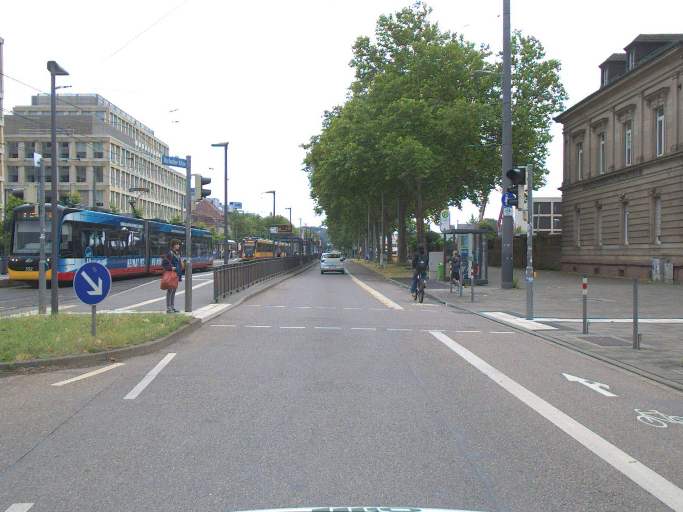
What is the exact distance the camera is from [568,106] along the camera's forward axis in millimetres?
43855

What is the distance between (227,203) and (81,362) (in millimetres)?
13351

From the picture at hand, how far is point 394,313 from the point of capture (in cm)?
1726

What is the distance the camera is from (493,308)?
19.6m

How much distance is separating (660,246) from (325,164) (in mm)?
21973

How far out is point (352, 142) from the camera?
149ft

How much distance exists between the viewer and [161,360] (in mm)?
9263

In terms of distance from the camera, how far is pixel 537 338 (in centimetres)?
1262

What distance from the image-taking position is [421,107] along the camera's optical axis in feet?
144

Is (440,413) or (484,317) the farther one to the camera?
(484,317)

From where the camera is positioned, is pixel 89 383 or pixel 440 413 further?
pixel 89 383

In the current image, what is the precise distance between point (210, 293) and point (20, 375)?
14.5 metres

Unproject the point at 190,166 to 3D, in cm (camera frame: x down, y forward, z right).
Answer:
(-200, 1613, -356)

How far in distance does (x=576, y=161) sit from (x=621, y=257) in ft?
28.8

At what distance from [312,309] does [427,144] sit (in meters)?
29.4

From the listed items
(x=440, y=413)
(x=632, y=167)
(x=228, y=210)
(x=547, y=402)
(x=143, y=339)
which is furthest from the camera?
(x=632, y=167)

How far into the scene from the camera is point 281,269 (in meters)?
41.1

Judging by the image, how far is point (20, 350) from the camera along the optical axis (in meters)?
8.98

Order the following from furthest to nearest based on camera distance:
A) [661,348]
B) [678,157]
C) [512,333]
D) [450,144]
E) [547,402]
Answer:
1. [450,144]
2. [678,157]
3. [512,333]
4. [661,348]
5. [547,402]

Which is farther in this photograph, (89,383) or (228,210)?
(228,210)

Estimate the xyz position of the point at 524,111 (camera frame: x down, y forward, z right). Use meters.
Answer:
(-9.00, 45.04, 11.92)

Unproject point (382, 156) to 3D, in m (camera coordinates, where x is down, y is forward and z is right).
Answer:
(-6.42, 46.57, 2.78)

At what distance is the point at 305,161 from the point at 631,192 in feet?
89.6
